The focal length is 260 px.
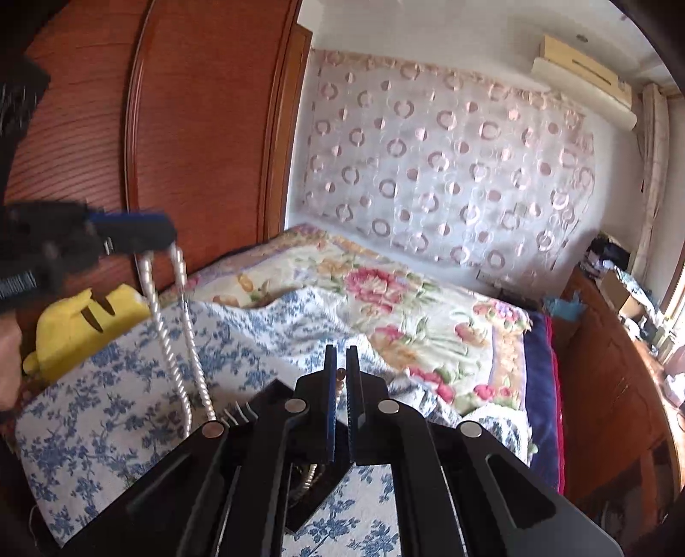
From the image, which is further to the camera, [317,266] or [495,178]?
[495,178]

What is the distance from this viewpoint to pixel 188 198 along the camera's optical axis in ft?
2.801

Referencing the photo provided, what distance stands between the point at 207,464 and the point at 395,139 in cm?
205.1

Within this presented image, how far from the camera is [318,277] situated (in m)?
1.145

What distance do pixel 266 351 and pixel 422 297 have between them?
2.912 ft

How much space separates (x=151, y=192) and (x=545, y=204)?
87.14 inches

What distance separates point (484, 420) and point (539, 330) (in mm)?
694

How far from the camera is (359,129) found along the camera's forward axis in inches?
69.43

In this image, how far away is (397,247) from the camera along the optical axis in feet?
6.781

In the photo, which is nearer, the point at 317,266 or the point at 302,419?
the point at 302,419

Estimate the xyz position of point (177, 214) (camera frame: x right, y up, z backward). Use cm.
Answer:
(-62.1, 28.6, -83.6)

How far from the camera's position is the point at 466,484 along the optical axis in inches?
2.03

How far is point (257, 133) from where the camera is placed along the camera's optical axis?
1.023 meters

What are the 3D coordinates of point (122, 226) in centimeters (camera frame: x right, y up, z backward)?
(-9.8, 2.8, -8.6)

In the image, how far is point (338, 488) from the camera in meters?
0.230

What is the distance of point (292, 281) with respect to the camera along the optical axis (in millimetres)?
1061

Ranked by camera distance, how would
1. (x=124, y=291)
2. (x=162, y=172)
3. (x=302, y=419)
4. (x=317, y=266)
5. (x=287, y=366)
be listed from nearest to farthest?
1. (x=302, y=419)
2. (x=287, y=366)
3. (x=124, y=291)
4. (x=162, y=172)
5. (x=317, y=266)

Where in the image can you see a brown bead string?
(341, 377)
